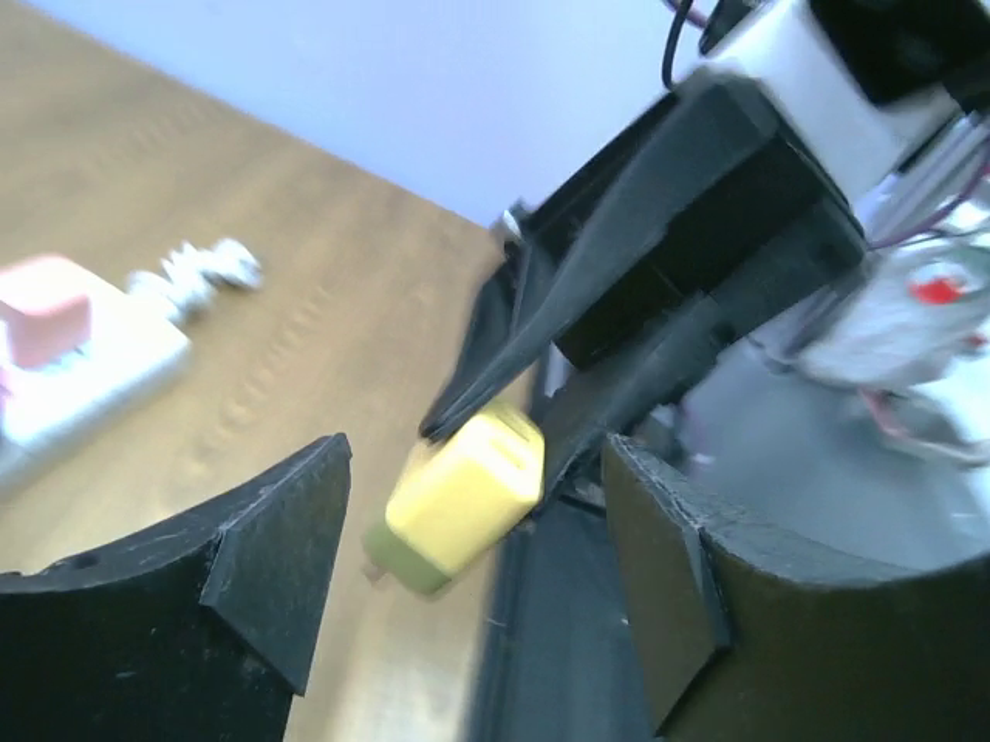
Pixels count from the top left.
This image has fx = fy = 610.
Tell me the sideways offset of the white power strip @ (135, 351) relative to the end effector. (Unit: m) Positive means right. -0.205
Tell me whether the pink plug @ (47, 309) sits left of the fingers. yes
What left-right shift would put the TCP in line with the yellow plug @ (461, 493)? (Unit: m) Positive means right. -0.003
